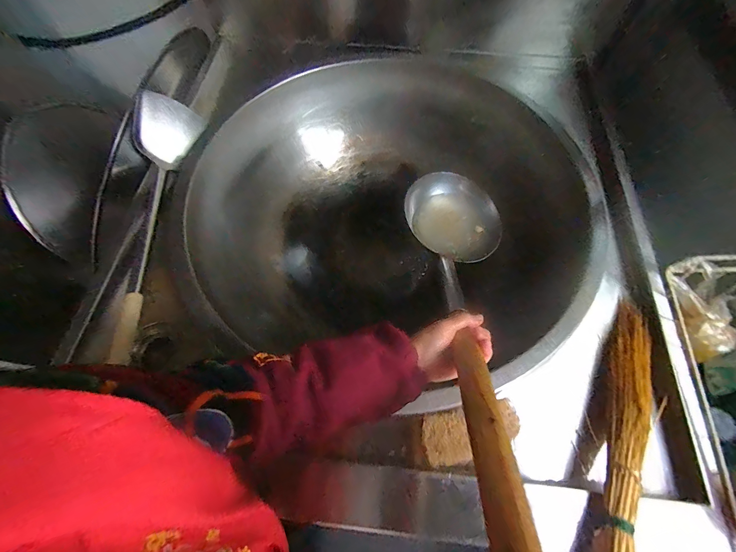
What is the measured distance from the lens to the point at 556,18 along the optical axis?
0.83m

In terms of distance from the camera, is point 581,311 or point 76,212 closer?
point 581,311

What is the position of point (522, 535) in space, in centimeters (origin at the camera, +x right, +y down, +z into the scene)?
(10.5, 17.6, 21.7)

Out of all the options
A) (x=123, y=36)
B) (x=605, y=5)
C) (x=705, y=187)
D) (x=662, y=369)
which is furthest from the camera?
(x=123, y=36)

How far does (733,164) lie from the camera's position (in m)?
0.69

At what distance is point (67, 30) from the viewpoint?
3.337 ft

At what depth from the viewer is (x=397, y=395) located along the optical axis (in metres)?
0.38

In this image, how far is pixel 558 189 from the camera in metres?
0.67

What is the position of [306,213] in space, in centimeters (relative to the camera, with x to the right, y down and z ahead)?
(-17.8, -18.1, 92.6)

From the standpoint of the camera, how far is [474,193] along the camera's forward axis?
724 millimetres

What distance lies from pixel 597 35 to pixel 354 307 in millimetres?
961

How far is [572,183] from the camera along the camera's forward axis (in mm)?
652

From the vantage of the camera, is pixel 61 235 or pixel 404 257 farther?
pixel 61 235

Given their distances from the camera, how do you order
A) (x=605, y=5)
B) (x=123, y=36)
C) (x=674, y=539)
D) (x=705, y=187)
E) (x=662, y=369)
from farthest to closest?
1. (x=123, y=36)
2. (x=605, y=5)
3. (x=705, y=187)
4. (x=662, y=369)
5. (x=674, y=539)

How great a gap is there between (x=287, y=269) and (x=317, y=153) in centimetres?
36.2

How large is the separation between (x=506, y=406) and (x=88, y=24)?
5.249ft

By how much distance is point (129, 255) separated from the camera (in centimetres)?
62.2

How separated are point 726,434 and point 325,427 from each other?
2.240 feet

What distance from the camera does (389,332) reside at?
1.367 ft

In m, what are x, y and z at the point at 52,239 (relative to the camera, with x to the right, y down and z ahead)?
(-1.057, -0.122, 1.074)

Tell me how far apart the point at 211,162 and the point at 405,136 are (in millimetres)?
532

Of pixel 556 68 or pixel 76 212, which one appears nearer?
pixel 556 68

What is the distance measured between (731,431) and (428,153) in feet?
2.81
